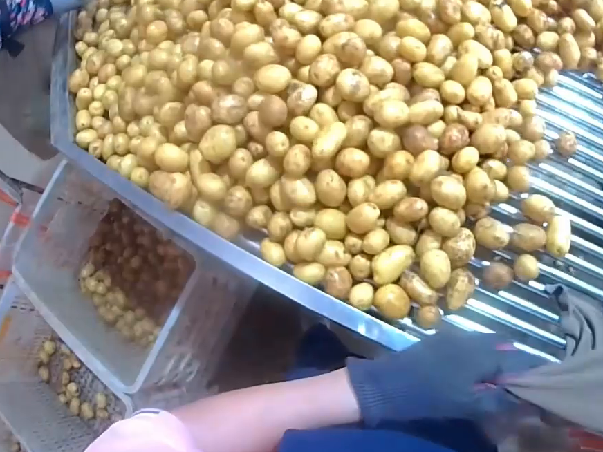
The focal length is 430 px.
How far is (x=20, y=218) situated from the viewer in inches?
35.81

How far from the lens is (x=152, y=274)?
1147 mm

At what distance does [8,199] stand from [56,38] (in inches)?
16.48

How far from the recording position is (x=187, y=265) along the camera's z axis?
111.5 centimetres

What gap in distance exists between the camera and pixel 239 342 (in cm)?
126.8

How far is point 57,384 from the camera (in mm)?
1088

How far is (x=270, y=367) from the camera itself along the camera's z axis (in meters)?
1.40

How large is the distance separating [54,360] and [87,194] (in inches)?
20.36

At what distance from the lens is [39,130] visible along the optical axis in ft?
2.71

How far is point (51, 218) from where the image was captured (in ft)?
3.31

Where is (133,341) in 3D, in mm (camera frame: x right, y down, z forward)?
(-466, 308, 1064)

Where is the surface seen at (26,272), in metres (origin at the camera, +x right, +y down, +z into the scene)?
(-0.735, 0.125, 0.947)

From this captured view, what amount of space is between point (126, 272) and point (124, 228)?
13.0 cm

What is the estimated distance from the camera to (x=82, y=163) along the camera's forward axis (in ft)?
2.17

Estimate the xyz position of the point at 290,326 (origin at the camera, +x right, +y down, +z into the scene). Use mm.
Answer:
(-37, 301, 1268)
